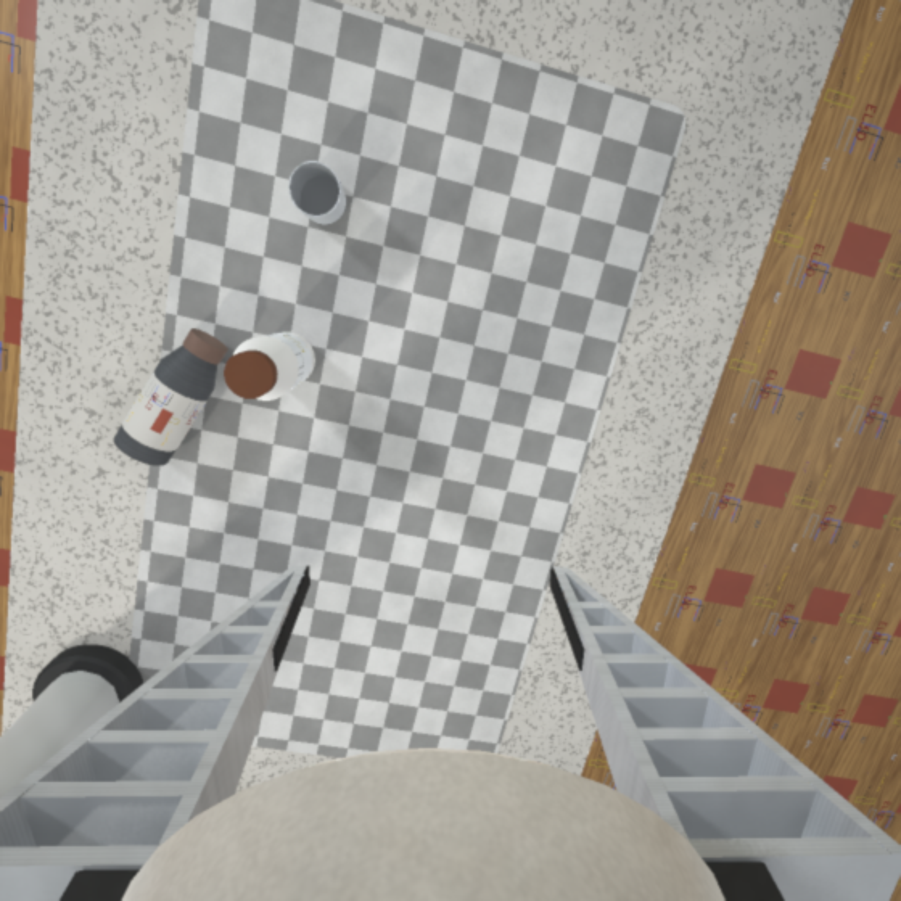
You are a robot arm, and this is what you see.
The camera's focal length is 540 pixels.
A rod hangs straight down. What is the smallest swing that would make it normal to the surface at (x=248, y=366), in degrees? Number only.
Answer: 0
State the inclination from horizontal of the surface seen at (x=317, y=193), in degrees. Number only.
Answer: 0
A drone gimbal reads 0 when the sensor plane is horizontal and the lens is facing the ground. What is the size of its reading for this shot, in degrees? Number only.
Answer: 15
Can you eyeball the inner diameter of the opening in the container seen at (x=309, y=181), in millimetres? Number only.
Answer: 35
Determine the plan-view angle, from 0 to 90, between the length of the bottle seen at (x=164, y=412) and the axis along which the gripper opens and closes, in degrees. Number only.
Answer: 55
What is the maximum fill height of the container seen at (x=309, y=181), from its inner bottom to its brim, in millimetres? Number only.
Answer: 37
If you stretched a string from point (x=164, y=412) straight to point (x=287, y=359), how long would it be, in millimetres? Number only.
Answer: 122
